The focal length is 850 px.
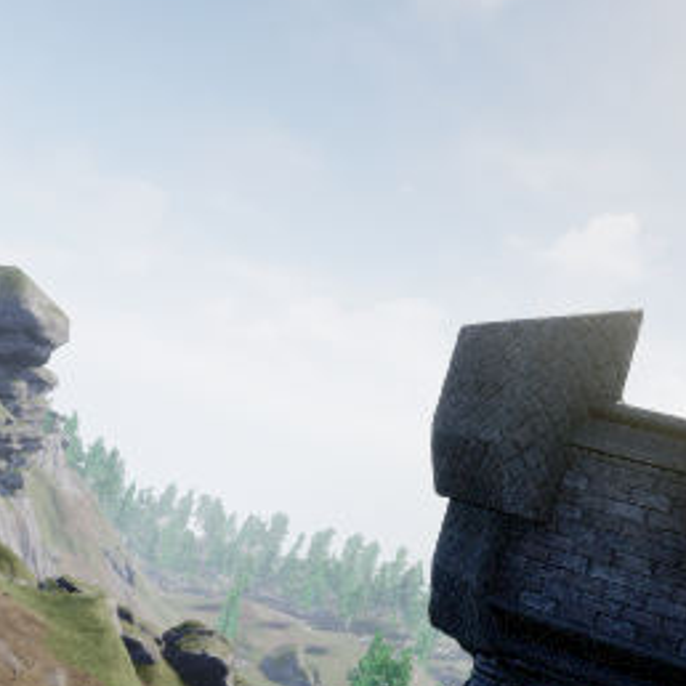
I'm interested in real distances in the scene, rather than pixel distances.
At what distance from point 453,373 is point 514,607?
8.14 ft

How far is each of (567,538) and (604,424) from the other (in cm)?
114

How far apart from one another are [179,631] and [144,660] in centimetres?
587

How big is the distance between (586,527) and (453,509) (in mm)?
1418

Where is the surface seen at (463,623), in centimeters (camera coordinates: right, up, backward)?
(118, -275, -791)

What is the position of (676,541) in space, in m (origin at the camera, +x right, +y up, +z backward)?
(3.03, -1.83, -7.41)

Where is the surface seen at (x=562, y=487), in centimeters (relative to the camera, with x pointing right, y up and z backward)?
(210, -142, -789)

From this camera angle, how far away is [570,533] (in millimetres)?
7759

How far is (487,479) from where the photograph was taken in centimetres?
785

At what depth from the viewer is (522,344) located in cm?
784

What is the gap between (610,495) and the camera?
25.3 ft

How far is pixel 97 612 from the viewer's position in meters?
42.8

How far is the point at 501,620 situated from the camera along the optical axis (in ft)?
25.7

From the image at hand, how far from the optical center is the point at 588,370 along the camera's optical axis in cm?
804

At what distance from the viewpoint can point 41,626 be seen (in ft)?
128

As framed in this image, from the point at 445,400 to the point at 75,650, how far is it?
115 feet

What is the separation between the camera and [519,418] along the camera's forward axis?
25.4ft
